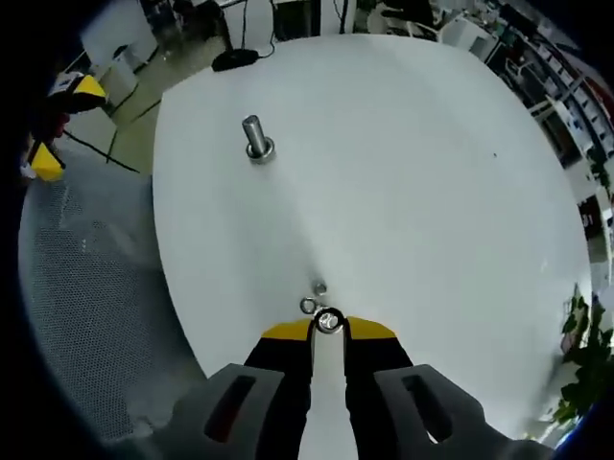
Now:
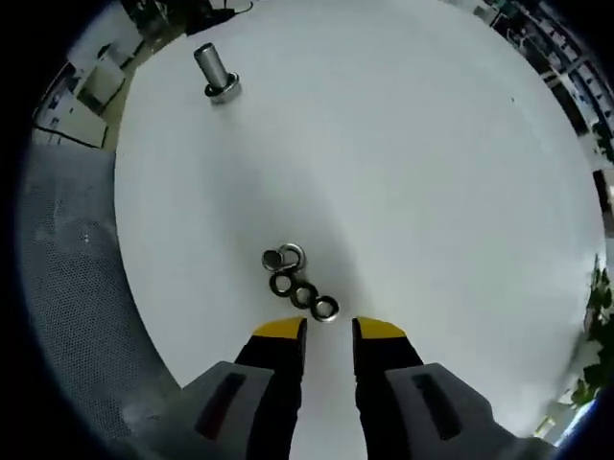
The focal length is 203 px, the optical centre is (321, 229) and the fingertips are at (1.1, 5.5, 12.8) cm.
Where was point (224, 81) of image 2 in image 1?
[263, 148]
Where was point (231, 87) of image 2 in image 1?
[269, 153]
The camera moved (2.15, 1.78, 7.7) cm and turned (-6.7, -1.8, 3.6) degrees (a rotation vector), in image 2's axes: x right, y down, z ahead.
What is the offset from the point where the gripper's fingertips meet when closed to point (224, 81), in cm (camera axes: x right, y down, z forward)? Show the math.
Match in image 1: (263, 148)
Lens distortion: too large to triangulate
Estimated depth ≈ 13.4 cm
Right of the camera ≈ -9.0 cm
Down from the camera ≈ -13.6 cm
From the fingertips = (right, down, depth) − fingertips = (-9.0, -13.6, 13.4) − (1.1, 5.5, 12.8) = (-10.1, -19.1, 0.6) cm
Between the fingers? no
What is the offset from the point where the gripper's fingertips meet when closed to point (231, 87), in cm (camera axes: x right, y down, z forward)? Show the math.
Match in image 1: (269, 153)
Lens distortion: too large to triangulate
Estimated depth ≈ 14.1 cm
Right of the camera ≈ -8.4 cm
Down from the camera ≈ -13.2 cm
From the fingertips = (right, down, depth) − fingertips = (-8.4, -13.2, 14.1) − (1.1, 5.5, 12.8) = (-9.5, -18.7, 1.3) cm
Between the fingers? no
